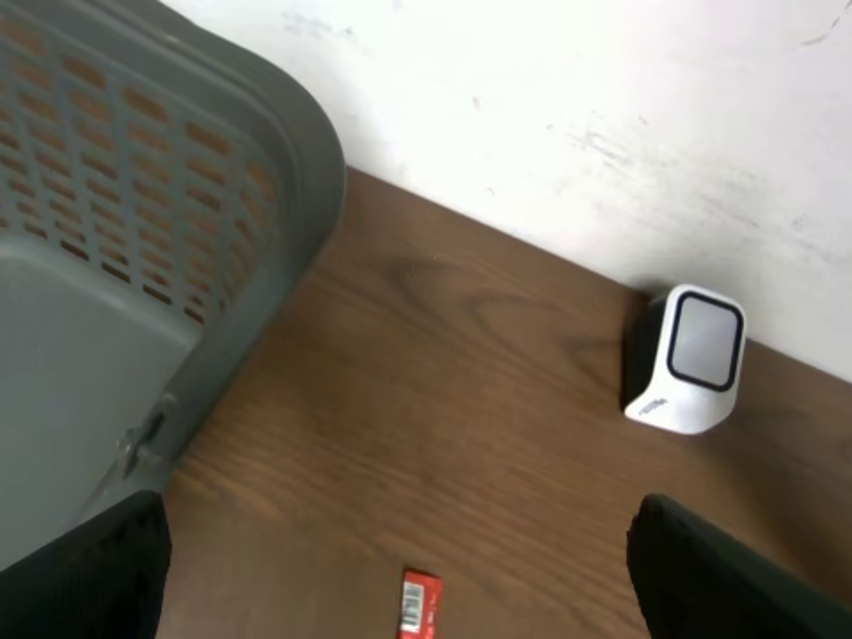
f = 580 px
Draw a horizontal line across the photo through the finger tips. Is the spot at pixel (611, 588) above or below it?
below
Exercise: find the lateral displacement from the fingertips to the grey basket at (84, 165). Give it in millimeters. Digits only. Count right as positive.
-202
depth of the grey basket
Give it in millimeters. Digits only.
371
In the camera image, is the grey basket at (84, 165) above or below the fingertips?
above
